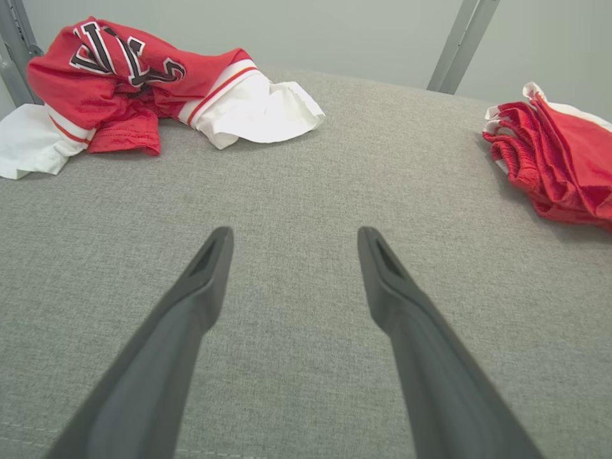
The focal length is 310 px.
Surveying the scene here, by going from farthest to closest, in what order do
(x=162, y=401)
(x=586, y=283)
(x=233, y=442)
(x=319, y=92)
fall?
(x=319, y=92) > (x=586, y=283) > (x=233, y=442) > (x=162, y=401)

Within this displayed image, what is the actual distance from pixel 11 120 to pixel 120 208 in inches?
6.33

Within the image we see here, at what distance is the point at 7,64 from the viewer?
22.77 inches

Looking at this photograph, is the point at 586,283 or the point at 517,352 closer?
the point at 517,352

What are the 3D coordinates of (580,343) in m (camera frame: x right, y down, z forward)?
(0.181, 0.075, 0.211)

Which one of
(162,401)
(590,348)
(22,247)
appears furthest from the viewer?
(590,348)

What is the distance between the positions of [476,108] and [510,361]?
0.359m

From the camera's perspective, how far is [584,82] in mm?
743

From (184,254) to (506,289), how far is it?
0.729ft

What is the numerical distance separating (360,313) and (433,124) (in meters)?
0.264

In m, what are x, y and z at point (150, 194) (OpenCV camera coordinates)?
(-0.117, -0.026, 0.225)

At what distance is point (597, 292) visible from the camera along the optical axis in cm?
23.6

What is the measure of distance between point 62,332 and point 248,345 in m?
0.104

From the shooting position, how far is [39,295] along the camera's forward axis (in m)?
0.169

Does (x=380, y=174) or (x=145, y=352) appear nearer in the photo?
(x=145, y=352)

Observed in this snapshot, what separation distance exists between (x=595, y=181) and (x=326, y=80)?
1.028 ft

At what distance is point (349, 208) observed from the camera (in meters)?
0.247

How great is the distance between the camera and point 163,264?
193 millimetres

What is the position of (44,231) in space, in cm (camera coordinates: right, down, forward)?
(-17.6, 0.1, 19.4)

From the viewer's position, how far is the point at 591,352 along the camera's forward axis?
20.9 centimetres

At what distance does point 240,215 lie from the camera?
0.739 feet

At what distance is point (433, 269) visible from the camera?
22.5cm

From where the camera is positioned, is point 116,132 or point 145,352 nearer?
point 145,352
